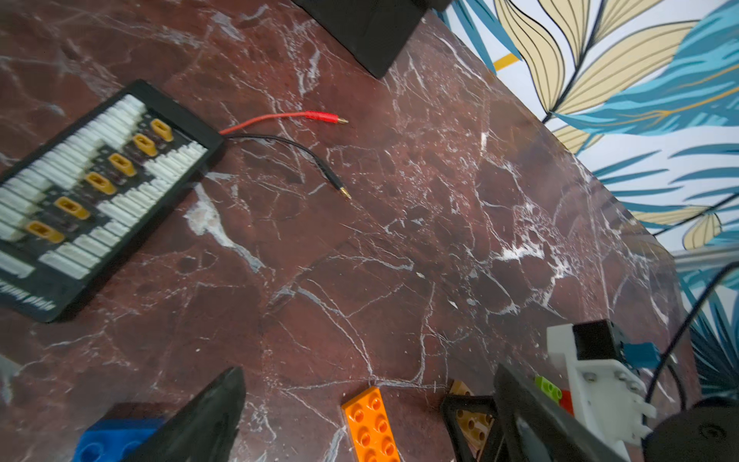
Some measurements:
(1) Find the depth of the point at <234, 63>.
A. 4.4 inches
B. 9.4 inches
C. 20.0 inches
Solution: B.
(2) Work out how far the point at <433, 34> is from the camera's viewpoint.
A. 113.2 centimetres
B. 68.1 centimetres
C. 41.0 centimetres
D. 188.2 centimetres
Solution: C.
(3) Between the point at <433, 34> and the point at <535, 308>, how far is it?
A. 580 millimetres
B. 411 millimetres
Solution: B.
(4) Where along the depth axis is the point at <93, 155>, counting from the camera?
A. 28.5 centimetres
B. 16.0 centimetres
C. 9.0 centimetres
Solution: B.
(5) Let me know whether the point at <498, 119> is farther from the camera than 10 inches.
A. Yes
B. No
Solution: A.
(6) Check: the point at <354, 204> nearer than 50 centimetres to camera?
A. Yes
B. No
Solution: A.
